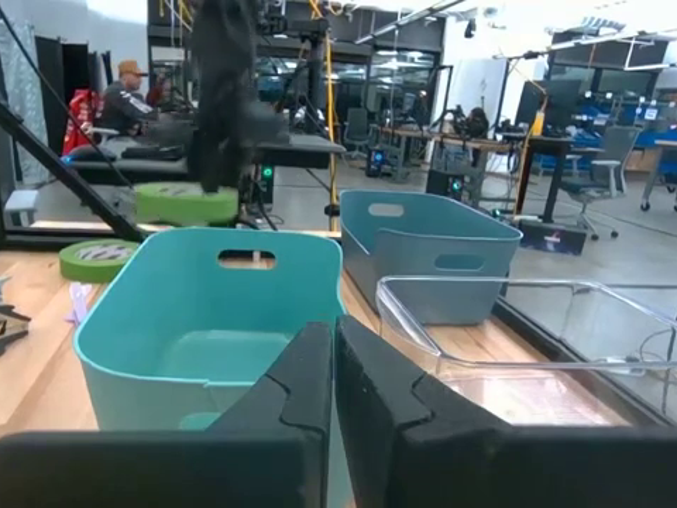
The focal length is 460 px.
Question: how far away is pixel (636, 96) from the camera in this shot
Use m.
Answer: 5.157 m

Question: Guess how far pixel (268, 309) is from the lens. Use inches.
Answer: 19.1 in

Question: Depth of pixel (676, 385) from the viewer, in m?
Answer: 0.362 m

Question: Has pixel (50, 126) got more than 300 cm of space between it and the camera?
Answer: yes

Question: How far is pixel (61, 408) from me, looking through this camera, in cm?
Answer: 35.1 cm

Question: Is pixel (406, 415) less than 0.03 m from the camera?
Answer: no

